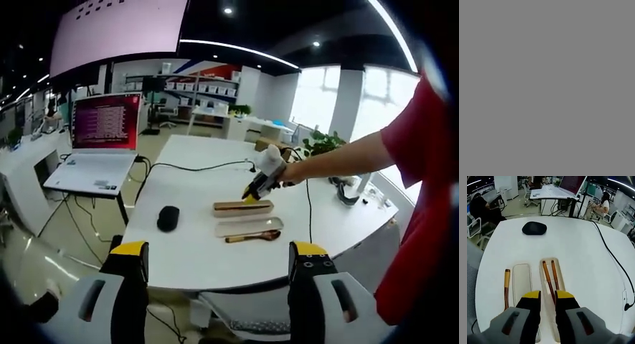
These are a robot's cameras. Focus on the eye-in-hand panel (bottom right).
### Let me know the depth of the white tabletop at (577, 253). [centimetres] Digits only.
24.7

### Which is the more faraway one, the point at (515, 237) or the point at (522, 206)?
point at (522, 206)

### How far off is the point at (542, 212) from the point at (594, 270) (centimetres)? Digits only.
198.9

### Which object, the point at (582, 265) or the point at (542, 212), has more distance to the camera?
point at (542, 212)

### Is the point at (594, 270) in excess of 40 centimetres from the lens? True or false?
False

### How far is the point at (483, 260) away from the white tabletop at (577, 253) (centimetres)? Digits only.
35.7

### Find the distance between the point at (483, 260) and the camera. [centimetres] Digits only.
19.6

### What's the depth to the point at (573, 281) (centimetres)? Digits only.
19.8

